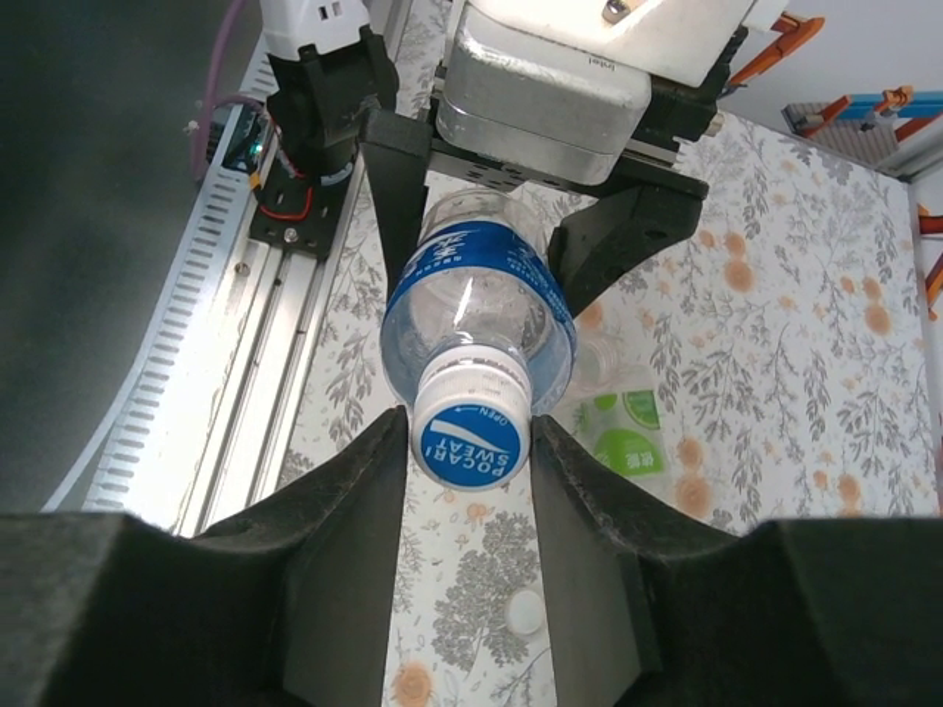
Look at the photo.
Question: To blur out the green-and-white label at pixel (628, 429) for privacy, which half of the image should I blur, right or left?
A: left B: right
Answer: B

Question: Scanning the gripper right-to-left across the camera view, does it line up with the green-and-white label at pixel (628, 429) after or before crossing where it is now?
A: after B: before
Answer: B

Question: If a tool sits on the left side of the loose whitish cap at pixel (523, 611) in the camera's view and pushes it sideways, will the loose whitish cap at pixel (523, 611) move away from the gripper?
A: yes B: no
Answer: A

